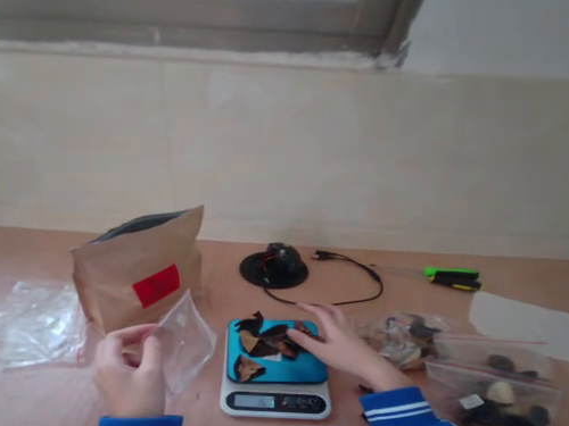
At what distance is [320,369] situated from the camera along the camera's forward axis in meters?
0.41

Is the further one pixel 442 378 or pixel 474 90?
pixel 474 90

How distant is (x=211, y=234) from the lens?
69.2 centimetres

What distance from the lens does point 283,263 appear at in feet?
2.06

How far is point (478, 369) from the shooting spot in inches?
17.37

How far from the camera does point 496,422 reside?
0.38 m

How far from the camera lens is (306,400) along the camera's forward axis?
38.4 cm

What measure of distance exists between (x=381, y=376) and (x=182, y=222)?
1.020 feet

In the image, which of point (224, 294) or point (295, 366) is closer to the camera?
point (295, 366)

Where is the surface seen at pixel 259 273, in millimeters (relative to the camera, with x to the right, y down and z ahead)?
(-44, 139, 629)

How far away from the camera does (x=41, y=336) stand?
1.412ft

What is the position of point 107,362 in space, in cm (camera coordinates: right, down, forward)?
(-14.9, 16.3, 26.0)

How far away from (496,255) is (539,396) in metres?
0.40

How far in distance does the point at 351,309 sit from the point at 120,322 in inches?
14.07

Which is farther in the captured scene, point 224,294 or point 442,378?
point 224,294

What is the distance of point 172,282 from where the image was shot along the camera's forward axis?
452 mm

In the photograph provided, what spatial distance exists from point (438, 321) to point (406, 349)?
7.5 centimetres

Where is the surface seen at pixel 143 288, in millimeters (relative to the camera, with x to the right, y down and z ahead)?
(-177, 121, 427)

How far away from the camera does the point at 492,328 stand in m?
0.57

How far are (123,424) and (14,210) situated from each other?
0.62 meters

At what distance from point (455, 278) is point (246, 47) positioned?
560mm
